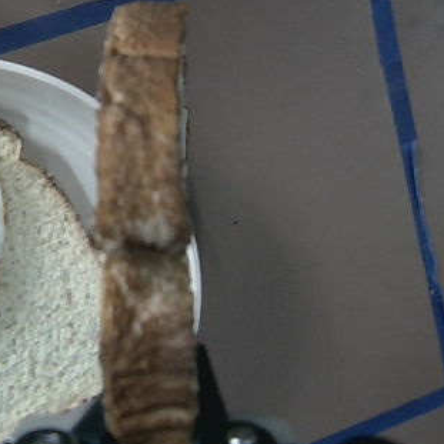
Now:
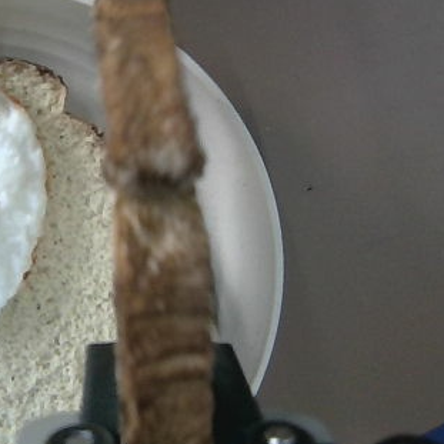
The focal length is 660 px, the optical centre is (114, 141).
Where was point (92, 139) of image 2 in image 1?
[43, 181]
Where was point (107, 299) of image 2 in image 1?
[56, 311]
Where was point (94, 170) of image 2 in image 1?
[45, 207]
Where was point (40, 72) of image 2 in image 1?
[0, 127]
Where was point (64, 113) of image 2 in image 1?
[20, 160]
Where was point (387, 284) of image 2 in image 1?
[303, 305]
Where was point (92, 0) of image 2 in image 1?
[41, 74]
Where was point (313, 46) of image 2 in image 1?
[238, 104]
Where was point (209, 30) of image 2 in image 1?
hidden
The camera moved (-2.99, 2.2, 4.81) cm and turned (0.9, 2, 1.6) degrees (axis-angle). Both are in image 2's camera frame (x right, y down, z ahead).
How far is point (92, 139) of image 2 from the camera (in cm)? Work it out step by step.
Same point in image 1: (43, 181)
Lens distortion: small
With the camera's turn undone = (43, 181) rotated by (-0.9, -2, -1.6) degrees = (21, 194)
Disparity in x = 21 - 92 = -71 px
Pixels from centre = 21 - 114 = -93 px
Depth = (focal length * move right - pixels from centre * move ahead) / disparity = (660 * (-2.99) - (-93) * 4.81) / (-71) = (-1973.4 - (-447.33)) / (-71) = -1526.07 / (-71) = 21.5 cm
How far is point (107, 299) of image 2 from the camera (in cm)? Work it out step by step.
Same point in image 1: (56, 311)
Lens distortion: small
With the camera's turn undone = (56, 311) rotated by (-0.9, -2, -1.6) degrees = (37, 325)
Disparity in x = 37 - 107 = -70 px
Pixels from centre = 37 - 114 = -77 px
Depth = (focal length * move right - pixels from centre * move ahead) / disparity = (660 * (-2.99) - (-77) * 4.81) / (-70) = (-1973.4 - (-370.37)) / (-70) = -1603.03 / (-70) = 22.9 cm
